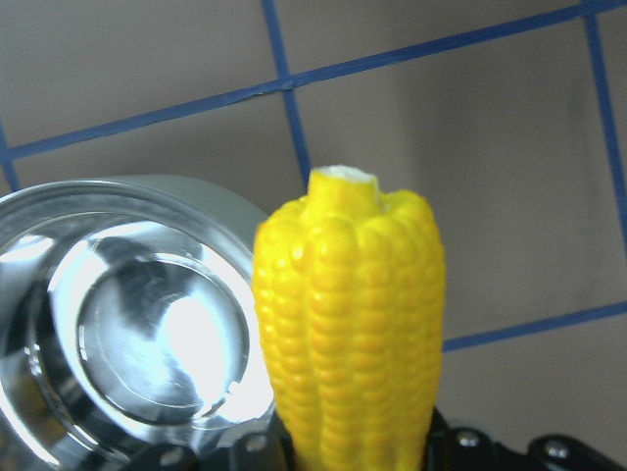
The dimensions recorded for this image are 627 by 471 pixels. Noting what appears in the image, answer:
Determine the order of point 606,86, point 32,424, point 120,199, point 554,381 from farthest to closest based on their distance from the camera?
point 554,381 > point 606,86 > point 32,424 > point 120,199

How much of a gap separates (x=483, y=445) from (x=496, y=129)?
0.30 meters

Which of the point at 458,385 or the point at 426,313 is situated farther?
the point at 458,385

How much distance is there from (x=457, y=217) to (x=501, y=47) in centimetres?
13.6

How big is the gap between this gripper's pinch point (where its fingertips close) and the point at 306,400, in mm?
63

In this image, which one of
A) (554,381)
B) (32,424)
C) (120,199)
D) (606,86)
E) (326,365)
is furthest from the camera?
(554,381)

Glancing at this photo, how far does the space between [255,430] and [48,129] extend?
0.35 metres

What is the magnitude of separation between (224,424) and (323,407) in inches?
10.26

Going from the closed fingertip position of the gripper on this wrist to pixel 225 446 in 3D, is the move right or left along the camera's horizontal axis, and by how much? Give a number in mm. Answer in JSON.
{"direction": "left", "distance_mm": 35}

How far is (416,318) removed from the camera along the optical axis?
3.83 inches

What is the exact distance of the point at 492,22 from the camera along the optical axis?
35.2cm

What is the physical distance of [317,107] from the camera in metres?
0.36

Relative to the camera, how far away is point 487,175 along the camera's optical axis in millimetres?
365

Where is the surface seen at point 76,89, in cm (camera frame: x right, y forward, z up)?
(-19.3, 36.8, 11.9)

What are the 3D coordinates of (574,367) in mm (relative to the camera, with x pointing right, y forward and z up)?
(218, 380, -109)

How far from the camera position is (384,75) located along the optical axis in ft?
1.18

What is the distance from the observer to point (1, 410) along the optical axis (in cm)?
29.6

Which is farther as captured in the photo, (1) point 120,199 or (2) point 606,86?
(2) point 606,86

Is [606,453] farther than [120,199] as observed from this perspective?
Yes

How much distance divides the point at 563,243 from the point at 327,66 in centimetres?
23.8

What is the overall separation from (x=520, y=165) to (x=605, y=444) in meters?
0.25

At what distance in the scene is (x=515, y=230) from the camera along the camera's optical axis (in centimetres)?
36.9

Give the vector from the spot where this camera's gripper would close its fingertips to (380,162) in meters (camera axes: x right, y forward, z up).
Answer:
(0.041, 0.206, 0.118)

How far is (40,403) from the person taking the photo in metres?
0.32

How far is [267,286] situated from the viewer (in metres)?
0.10

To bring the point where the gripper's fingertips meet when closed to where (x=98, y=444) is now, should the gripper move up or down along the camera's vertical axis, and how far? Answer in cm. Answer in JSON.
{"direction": "down", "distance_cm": 9.3}

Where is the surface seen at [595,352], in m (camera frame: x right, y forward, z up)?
(0.234, 0.378, -0.096)
